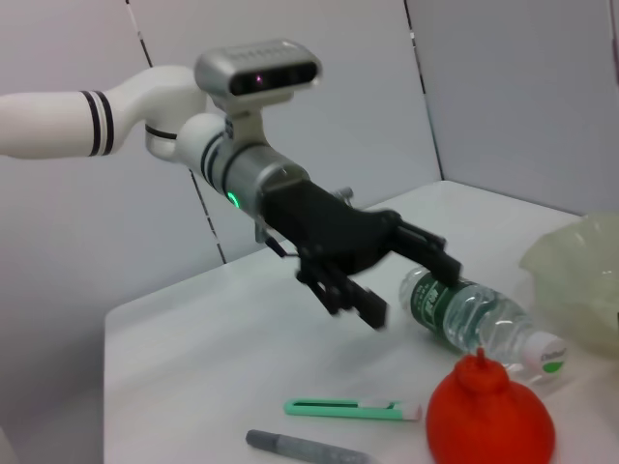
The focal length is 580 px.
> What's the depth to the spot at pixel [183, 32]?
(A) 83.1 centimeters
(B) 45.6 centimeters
(A) 83.1 centimeters
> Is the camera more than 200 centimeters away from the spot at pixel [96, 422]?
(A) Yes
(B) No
(B) No
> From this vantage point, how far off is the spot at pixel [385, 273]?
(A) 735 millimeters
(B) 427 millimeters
(A) 735 millimeters
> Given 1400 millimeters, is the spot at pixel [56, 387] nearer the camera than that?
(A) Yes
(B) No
(A) Yes
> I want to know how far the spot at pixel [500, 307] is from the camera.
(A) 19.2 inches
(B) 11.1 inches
(A) 19.2 inches
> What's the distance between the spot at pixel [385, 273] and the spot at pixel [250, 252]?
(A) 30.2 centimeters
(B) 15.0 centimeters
(A) 30.2 centimeters
